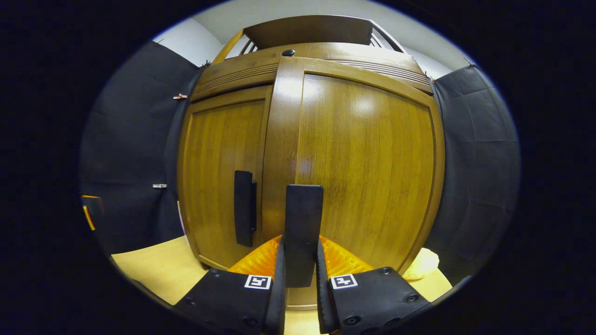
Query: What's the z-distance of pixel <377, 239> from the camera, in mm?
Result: around 191 millimetres
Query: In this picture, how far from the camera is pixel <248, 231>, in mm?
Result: around 224 millimetres
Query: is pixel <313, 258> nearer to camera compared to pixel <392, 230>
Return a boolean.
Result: true
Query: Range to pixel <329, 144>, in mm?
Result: around 179 millimetres
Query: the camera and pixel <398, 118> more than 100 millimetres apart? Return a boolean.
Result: true
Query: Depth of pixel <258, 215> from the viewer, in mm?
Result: around 248 millimetres
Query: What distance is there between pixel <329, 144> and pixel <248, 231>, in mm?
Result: around 203 millimetres
